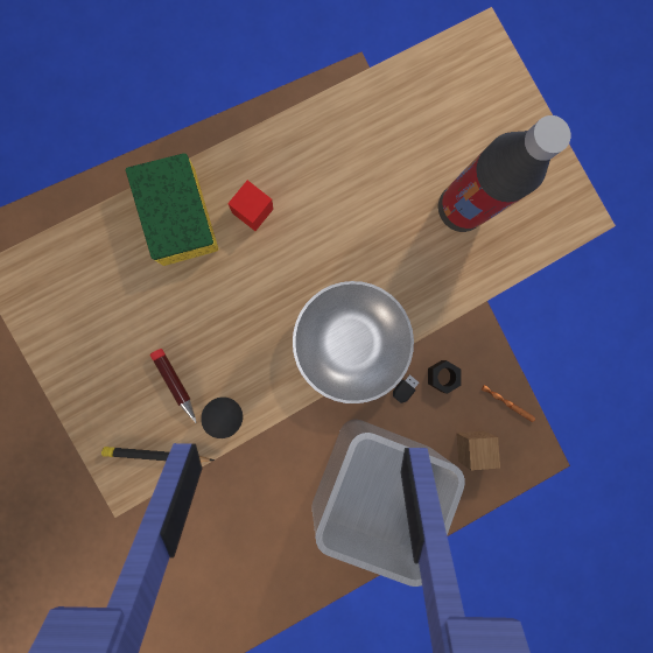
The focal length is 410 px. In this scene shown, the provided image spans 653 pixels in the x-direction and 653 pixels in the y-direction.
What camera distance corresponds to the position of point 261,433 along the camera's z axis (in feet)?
1.497

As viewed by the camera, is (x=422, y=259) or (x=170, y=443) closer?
(x=170, y=443)

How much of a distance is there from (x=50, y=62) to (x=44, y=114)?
0.139 metres

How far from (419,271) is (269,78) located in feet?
2.950

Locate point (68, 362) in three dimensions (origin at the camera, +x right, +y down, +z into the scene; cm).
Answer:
(-27.8, 3.8, 44.2)

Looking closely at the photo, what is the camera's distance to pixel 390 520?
46.1 centimetres

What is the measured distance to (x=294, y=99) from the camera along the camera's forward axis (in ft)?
1.567

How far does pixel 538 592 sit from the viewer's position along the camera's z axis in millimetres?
1095

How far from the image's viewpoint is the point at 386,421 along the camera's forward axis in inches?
18.45

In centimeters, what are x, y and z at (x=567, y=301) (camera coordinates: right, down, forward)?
(66.8, -7.0, 114.1)

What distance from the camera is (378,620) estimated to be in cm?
105.6

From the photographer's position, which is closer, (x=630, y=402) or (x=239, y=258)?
(x=239, y=258)

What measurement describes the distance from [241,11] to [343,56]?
0.294 metres

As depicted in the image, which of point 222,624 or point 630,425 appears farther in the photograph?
point 630,425

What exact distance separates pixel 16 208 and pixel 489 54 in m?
0.573

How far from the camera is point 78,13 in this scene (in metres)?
1.065

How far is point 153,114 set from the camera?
42.09 inches
